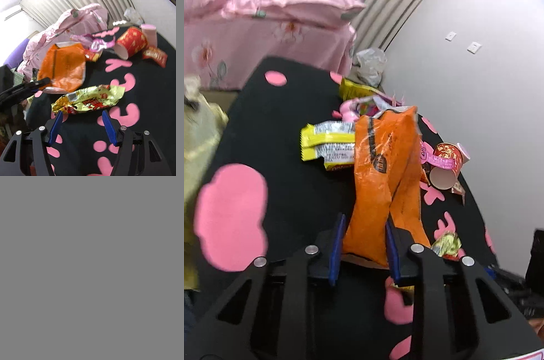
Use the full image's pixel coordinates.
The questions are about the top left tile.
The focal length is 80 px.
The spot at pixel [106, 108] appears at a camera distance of 5.8 inches.
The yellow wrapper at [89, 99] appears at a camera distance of 6.0 inches.
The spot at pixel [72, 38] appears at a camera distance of 9.7 inches.
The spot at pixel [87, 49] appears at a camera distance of 9.3 inches.
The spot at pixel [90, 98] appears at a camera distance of 5.9 inches.
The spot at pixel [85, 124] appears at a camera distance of 5.7 inches.
